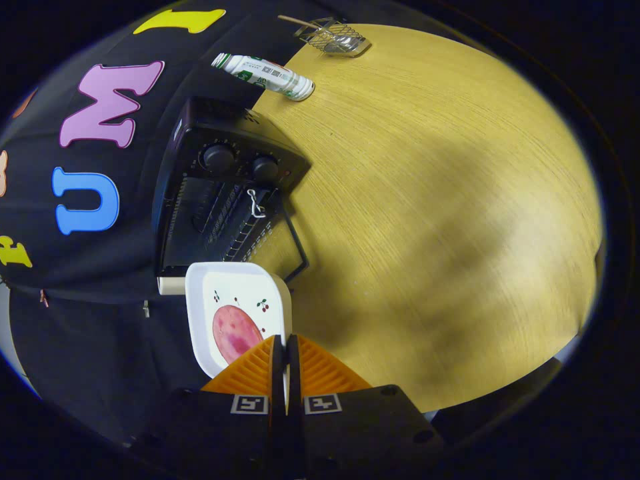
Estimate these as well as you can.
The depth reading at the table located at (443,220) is 20 cm.
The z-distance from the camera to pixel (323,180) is 31 cm.
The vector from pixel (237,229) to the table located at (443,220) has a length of 31 cm.
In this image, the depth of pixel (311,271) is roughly 33 cm.
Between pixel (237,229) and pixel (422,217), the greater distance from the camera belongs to pixel (237,229).
